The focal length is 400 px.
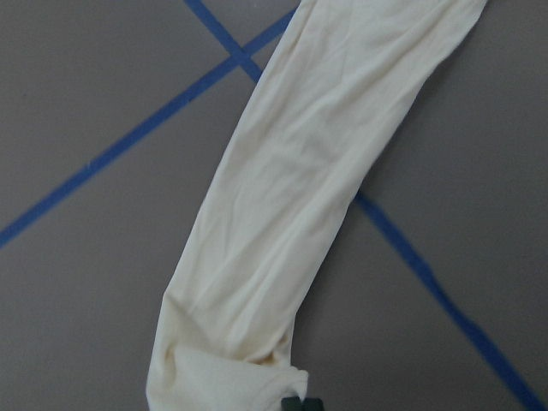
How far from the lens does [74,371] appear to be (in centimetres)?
25.1

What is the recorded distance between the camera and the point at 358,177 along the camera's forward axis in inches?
10.08

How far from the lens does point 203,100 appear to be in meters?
0.285

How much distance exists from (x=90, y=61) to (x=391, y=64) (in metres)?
0.219

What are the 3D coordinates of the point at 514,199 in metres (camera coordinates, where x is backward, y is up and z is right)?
(-0.256, 0.006, 0.154)

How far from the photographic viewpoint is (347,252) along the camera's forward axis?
0.255m

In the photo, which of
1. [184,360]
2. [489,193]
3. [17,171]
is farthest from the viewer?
[17,171]

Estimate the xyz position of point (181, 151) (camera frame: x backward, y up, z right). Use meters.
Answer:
(-0.278, 0.040, -0.065)

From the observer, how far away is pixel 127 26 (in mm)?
302

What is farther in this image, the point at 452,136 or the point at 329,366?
the point at 452,136

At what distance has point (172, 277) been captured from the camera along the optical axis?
0.253m

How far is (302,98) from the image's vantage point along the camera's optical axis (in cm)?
27.3

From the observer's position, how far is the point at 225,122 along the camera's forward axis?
28.0 centimetres

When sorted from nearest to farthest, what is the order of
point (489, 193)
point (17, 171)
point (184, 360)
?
point (184, 360) → point (489, 193) → point (17, 171)

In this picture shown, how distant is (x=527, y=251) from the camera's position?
24.9 centimetres

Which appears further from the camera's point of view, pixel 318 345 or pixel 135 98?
pixel 135 98

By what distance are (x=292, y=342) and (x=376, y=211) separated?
99 mm

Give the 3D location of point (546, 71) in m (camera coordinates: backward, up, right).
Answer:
(-0.271, 0.094, 0.187)

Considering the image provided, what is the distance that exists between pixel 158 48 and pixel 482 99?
0.233 metres

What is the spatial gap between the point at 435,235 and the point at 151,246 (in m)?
0.185

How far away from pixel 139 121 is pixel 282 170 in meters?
0.111

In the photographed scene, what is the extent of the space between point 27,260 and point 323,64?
0.793ft

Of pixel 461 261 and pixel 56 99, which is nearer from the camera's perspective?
pixel 461 261
